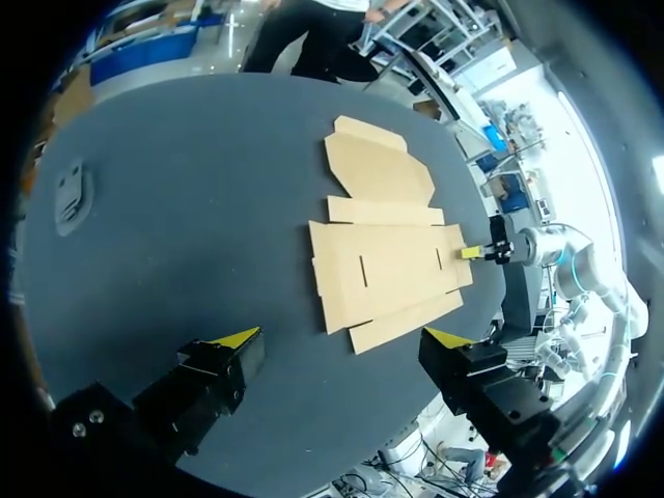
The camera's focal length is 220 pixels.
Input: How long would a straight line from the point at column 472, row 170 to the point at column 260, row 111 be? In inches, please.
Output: Close to 136.7 inches.
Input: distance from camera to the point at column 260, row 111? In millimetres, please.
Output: Depth: 274 millimetres.
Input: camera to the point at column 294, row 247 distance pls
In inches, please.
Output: It's 10.3 inches away.
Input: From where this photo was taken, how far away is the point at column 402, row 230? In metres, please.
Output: It's roughly 0.366 metres from the lens.
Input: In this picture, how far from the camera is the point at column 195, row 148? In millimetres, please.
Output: Approximately 212 millimetres.
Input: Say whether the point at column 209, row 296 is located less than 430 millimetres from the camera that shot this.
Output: yes
